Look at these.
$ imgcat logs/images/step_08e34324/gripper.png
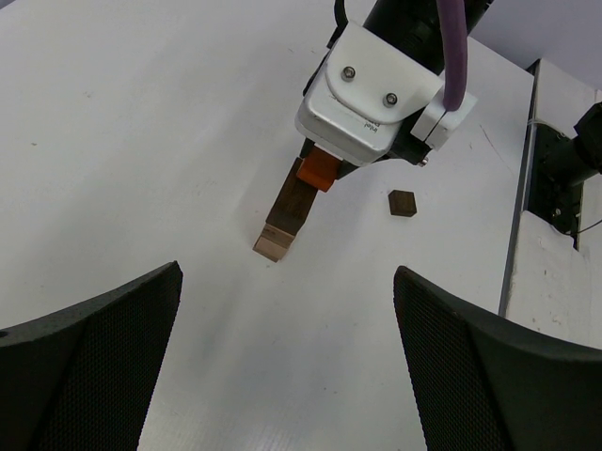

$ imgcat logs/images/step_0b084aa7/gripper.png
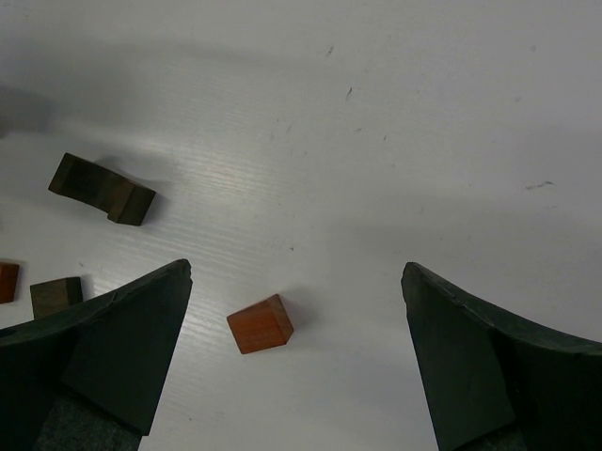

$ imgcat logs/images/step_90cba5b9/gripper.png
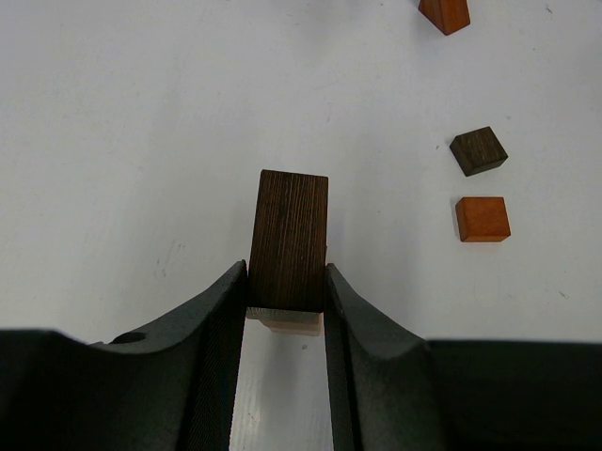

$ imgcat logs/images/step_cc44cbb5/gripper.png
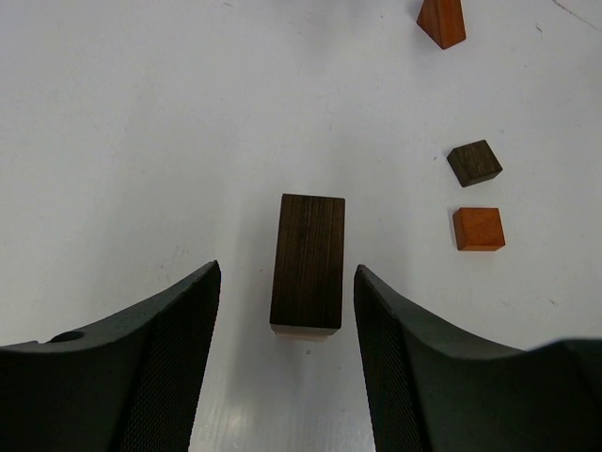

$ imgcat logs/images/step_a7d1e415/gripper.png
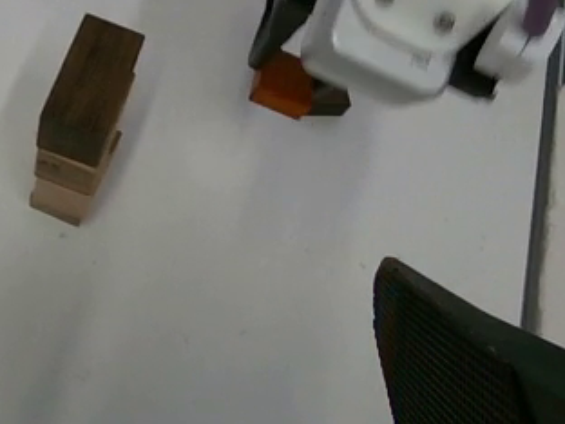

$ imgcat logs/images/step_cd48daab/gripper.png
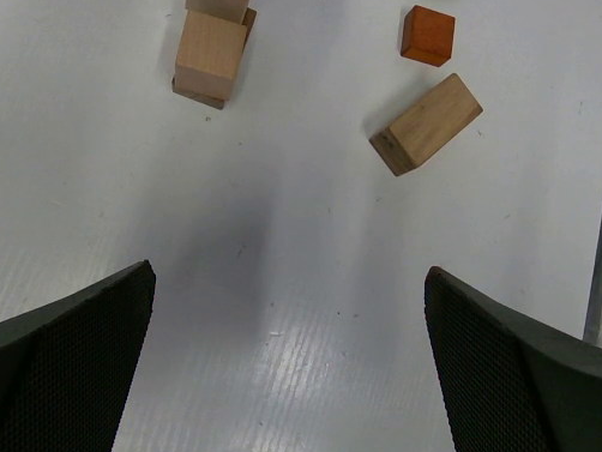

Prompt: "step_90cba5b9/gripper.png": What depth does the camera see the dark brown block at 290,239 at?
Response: about 14.8cm

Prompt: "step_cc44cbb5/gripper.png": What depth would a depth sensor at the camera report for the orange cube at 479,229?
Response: about 26.6cm

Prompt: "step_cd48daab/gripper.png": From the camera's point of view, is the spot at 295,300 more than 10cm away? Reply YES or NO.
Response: YES

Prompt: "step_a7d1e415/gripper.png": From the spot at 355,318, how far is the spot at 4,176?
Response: about 21.7cm

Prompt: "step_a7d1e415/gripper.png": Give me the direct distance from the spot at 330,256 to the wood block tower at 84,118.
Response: about 19.3cm

